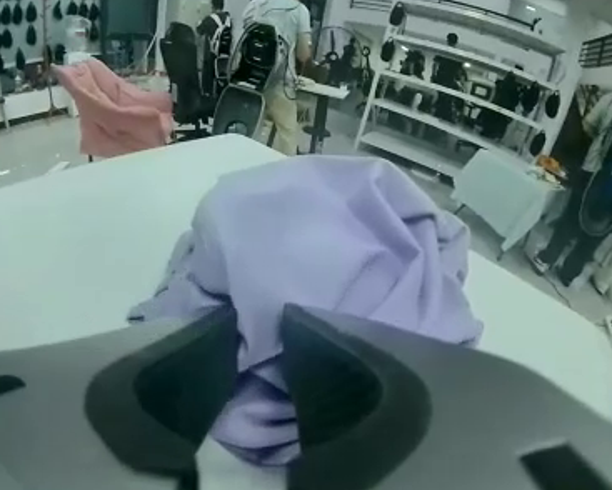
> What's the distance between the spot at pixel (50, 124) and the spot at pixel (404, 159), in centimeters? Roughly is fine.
About 457 centimeters
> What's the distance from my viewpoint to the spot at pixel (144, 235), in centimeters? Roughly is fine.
About 24 centimeters
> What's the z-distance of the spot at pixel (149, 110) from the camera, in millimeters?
About 1112 millimeters
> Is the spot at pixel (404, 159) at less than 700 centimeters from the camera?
Yes
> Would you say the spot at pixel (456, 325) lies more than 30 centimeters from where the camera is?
No
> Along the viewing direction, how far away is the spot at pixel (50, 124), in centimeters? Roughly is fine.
About 184 centimeters
